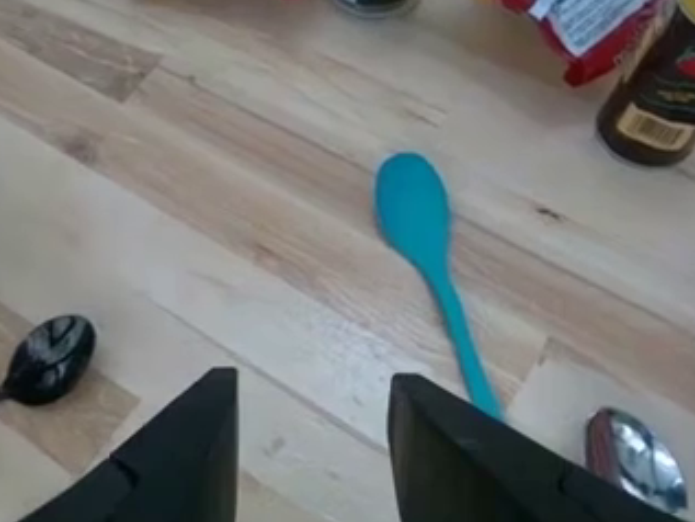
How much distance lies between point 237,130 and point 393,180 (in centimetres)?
9.4

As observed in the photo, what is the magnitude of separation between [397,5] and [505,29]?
0.063 meters

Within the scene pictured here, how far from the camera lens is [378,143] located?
1.295ft

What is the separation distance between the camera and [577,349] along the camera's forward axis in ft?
1.147

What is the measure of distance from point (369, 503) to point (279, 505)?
4.0cm

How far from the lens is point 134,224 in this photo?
1.218 ft

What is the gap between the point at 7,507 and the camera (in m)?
0.309

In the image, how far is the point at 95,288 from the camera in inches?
13.99

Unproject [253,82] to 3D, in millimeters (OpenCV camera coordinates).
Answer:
(-55, -103, 410)

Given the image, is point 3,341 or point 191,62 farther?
point 191,62

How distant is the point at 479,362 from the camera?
340mm

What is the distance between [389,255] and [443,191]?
42 mm

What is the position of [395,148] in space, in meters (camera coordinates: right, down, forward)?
(0.025, -0.061, 0.393)

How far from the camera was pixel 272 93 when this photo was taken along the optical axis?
16.04 inches

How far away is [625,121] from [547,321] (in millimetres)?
107

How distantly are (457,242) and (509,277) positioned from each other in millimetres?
31

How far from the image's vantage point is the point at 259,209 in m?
0.376

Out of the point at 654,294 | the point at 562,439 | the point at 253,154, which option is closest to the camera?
the point at 562,439

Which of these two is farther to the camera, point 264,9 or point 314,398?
point 264,9

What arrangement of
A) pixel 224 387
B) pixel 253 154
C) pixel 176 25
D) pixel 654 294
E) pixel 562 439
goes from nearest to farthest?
pixel 224 387 → pixel 562 439 → pixel 654 294 → pixel 253 154 → pixel 176 25

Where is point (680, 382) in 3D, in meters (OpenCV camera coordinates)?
(0.150, 0.056, 0.344)

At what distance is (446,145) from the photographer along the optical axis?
39.5 cm

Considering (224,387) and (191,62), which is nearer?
(224,387)
